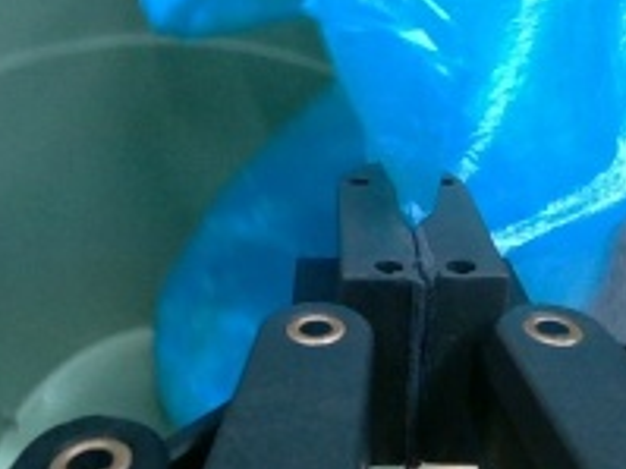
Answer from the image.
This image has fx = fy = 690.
Pixel (108, 92) has a depth from the camera of 0.27 m.
Between pixel (287, 410) and pixel (26, 297), the one closer to the camera is pixel (287, 410).
Measured from the camera, pixel (548, 461) is 0.06 m away.
The distance from the camera to pixel (441, 20) is 0.13 m.
From the lens, pixel (536, 350) is about 0.07 m away.
The distance from pixel (26, 297) to pixel (548, 461) is 0.26 m.
The camera sees pixel (577, 70) at a depth of 0.14 m.
